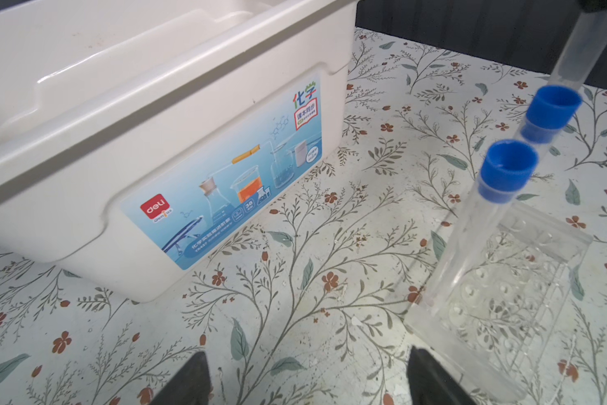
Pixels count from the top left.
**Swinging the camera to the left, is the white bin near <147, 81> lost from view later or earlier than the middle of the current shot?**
later

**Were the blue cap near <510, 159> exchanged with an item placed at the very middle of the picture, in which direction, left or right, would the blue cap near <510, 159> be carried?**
left

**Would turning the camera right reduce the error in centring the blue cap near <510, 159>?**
yes

